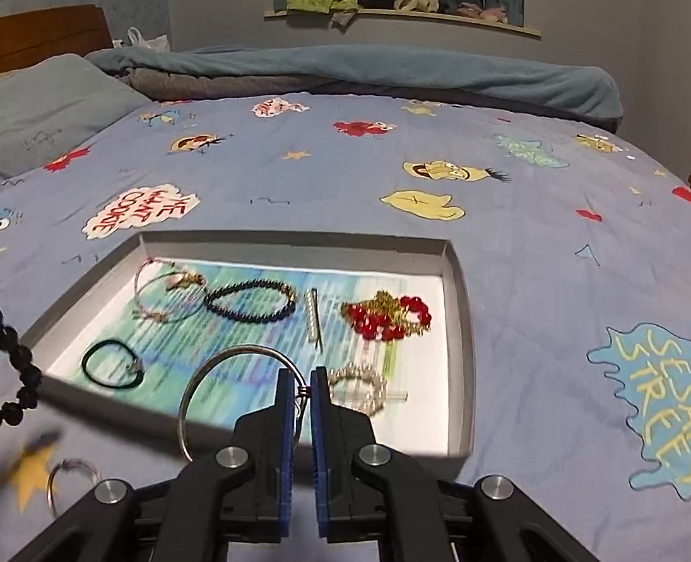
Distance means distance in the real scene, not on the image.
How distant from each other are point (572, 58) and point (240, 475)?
2580 millimetres

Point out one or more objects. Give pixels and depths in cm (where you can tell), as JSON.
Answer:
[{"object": "dark bead bracelet", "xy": [250, 301]}, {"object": "black band", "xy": [112, 364]}, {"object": "pearl bracelet", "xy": [357, 385]}, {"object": "grey shallow tray", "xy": [459, 316], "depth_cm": 24.1}, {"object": "blue Sesame Street bedspread", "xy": [556, 252], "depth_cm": 35.7}, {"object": "silver ring bangle", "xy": [234, 398]}]

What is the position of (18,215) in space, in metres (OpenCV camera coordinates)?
(-0.523, -0.111, 0.458)

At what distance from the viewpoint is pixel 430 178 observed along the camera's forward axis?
20.45 inches

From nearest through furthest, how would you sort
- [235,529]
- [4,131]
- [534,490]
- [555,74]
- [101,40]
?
[235,529]
[534,490]
[4,131]
[555,74]
[101,40]

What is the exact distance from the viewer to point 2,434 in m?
0.17

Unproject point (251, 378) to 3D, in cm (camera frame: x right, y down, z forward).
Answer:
(-5.8, 6.1, 23.4)

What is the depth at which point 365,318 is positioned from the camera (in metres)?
0.27

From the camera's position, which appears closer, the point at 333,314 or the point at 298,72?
the point at 333,314

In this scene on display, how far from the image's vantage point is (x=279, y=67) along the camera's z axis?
1.06 metres

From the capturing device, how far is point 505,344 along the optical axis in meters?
0.25

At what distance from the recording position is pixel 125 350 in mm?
250

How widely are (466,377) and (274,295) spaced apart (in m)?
0.17

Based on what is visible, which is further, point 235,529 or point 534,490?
point 534,490

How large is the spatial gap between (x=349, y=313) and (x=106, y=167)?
2.003 feet

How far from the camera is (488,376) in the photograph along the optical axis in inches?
9.07

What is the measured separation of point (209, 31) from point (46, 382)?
251.9cm

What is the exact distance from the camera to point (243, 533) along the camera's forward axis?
0.06 metres
